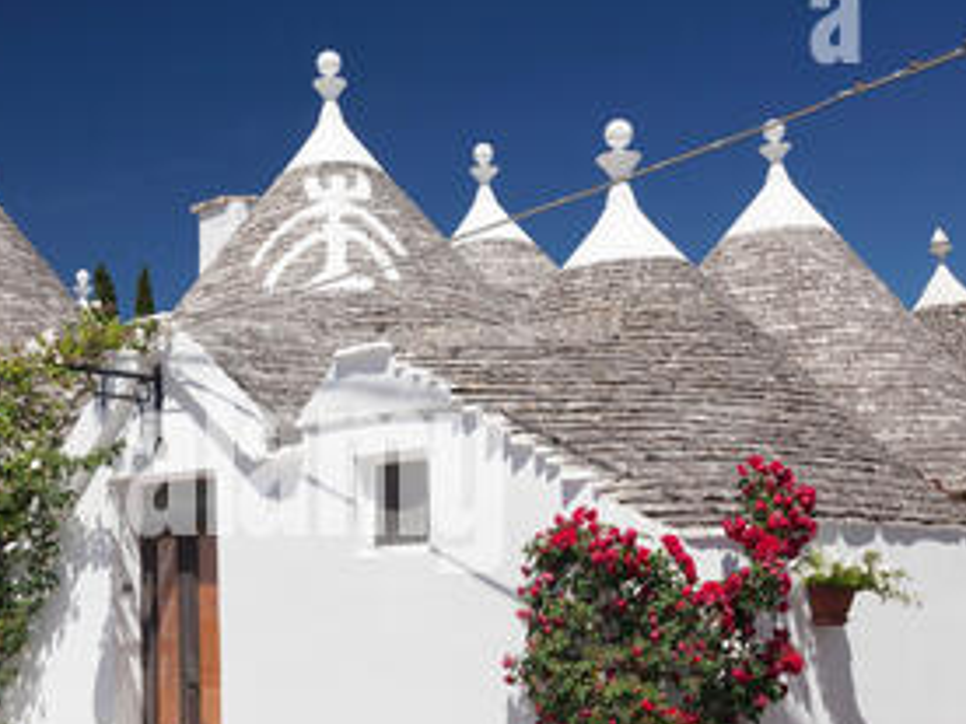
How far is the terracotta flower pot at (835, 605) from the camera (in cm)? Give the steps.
Opposite edges: (807, 596), (856, 596)
Physical size ≈ 29.4 cm
Apparent size = 856 - 807 = 49 px
Focal length ≈ 1360 px
Distance from the camera = focal length × physical size / apparent size = 1360 × 29.4 / 49 = 816.0 cm
